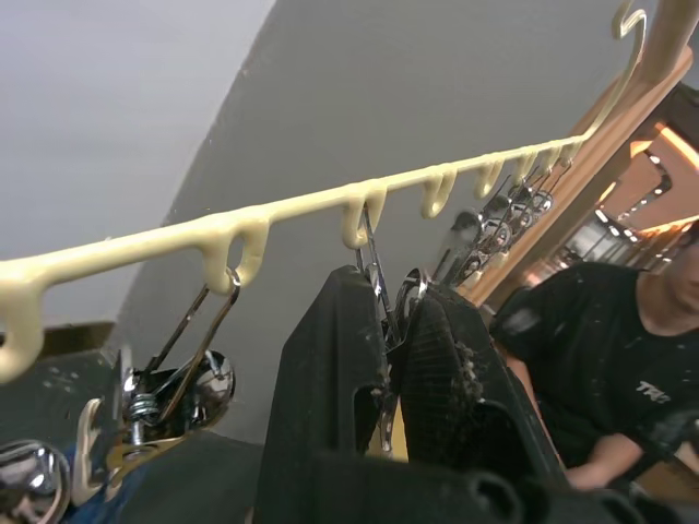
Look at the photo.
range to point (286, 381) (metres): 0.069
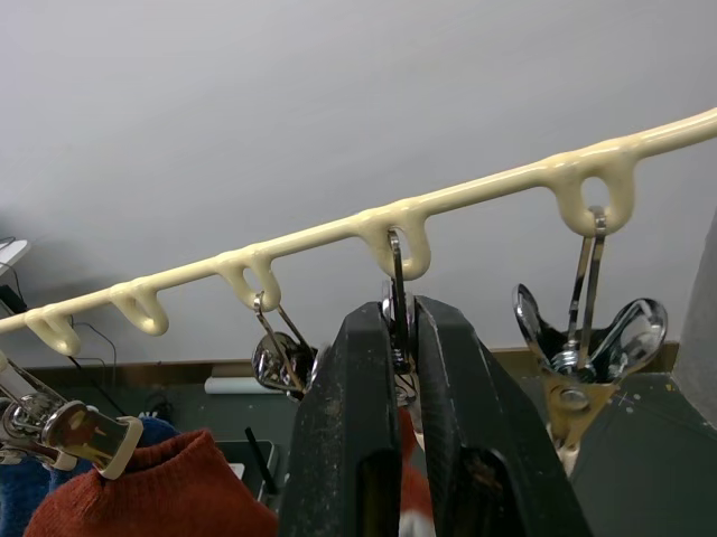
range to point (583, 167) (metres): 0.098
